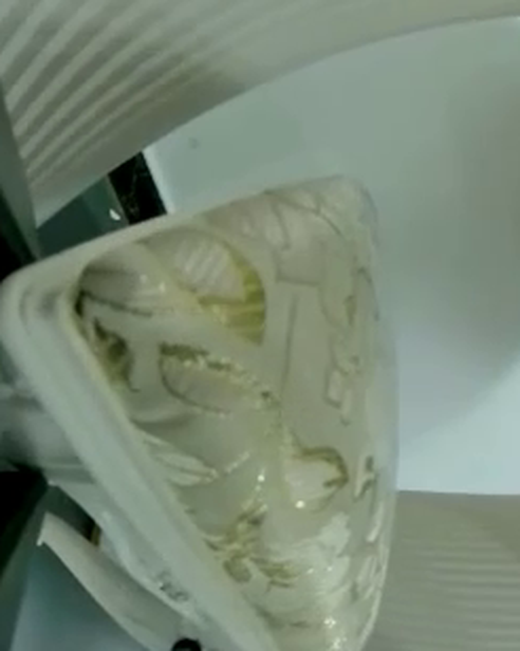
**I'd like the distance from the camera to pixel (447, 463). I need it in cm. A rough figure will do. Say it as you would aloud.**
fifty-nine centimetres

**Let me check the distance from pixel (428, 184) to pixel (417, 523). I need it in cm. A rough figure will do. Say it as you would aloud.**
forty-three centimetres

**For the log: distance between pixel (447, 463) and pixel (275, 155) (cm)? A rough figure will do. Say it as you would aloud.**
sixty-five centimetres

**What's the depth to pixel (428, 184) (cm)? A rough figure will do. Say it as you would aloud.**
forty-three centimetres

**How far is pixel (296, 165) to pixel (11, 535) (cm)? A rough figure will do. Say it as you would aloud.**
fifty-three centimetres

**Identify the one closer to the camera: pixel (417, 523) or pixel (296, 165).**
pixel (417, 523)

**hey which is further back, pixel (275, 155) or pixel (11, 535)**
pixel (275, 155)

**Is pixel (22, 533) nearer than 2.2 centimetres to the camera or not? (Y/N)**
N

